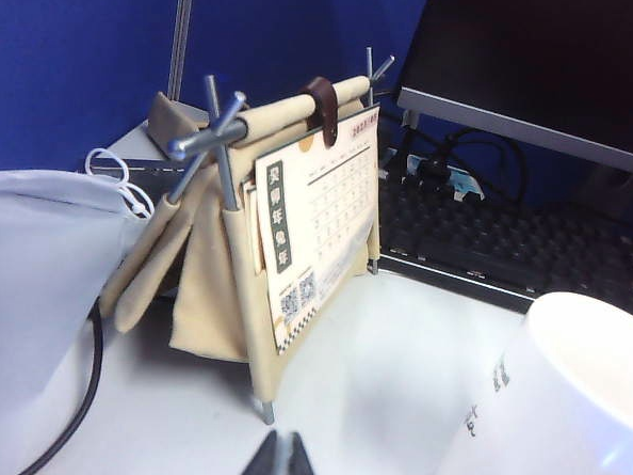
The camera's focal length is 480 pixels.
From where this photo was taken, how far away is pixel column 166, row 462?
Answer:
23.6 cm
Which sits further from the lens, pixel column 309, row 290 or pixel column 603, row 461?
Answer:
Pixel column 309, row 290
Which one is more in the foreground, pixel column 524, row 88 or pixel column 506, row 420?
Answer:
Pixel column 506, row 420
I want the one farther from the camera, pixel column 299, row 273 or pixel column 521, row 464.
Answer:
Pixel column 299, row 273
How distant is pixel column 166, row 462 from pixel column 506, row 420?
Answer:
16.0 cm
